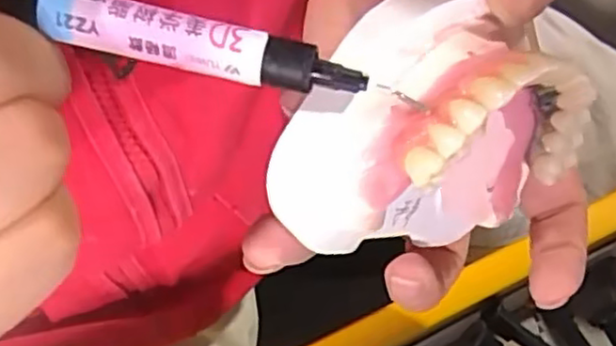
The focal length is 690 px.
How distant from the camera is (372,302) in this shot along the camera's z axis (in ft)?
1.822

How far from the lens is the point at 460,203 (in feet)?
0.614

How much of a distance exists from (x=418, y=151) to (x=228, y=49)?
0.145 feet

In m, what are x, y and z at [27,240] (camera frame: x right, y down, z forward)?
(-0.050, 0.013, 0.130)

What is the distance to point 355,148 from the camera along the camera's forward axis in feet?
0.509

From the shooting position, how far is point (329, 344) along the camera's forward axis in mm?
275

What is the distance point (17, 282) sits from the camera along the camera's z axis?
13.2cm

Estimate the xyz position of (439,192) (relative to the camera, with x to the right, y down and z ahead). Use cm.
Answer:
(3.7, 0.6, 18.8)

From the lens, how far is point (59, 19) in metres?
0.138

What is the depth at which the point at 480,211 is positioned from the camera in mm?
186

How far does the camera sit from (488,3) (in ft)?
0.522

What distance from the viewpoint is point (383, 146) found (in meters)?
0.154

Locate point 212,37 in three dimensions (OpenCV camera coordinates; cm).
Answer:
(-1.7, -2.5, 13.5)

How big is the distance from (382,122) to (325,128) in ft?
0.042
